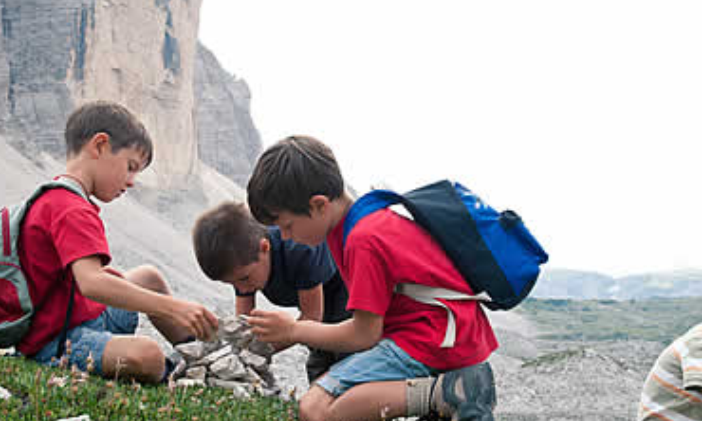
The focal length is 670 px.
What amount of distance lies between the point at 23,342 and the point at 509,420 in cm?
3356

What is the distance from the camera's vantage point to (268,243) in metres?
8.51

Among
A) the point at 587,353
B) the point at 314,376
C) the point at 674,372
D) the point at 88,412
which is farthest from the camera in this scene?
the point at 587,353

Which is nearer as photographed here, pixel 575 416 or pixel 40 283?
pixel 40 283

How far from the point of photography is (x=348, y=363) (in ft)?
21.1

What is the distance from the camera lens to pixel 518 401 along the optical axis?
41.7 metres

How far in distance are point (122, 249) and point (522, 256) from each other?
65.3 m

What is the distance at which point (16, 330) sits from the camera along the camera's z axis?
298 inches

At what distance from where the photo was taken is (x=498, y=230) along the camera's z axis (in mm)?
6181

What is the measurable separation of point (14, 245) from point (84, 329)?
1.21 meters

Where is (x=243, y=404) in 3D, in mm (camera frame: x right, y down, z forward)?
(-1045, 1931, 6763)

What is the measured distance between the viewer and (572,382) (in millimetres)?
44685

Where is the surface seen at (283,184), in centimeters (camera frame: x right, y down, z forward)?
(-63, -25, 648)

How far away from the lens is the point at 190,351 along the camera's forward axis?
328 inches

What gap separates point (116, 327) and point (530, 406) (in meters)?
36.7

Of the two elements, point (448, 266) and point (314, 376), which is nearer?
point (448, 266)

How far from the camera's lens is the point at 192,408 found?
6.20 m

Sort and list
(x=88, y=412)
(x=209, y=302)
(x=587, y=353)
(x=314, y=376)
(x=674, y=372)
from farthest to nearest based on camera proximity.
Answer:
(x=209, y=302) → (x=587, y=353) → (x=314, y=376) → (x=674, y=372) → (x=88, y=412)

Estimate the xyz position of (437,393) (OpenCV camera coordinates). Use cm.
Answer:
(80, 168, 606)

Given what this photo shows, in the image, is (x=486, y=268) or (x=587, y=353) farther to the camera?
(x=587, y=353)

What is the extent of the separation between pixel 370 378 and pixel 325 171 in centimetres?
203

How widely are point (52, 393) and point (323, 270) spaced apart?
3.73 metres

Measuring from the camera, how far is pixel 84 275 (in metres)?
6.71
